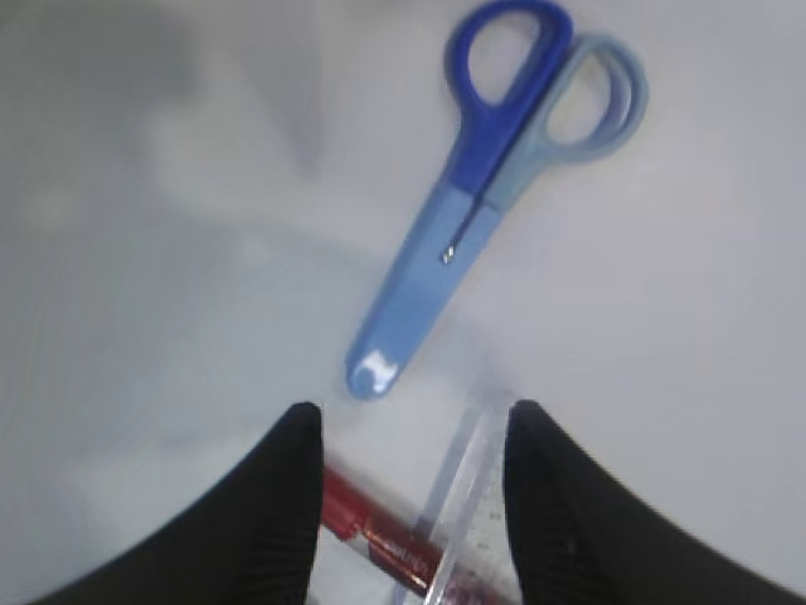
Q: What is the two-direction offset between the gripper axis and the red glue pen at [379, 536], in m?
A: Left 0.010 m, down 0.066 m.
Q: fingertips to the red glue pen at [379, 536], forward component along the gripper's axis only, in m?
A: 0.047 m.
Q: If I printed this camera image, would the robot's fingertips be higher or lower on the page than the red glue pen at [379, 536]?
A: Higher.
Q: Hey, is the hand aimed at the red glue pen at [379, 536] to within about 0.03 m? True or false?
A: False.
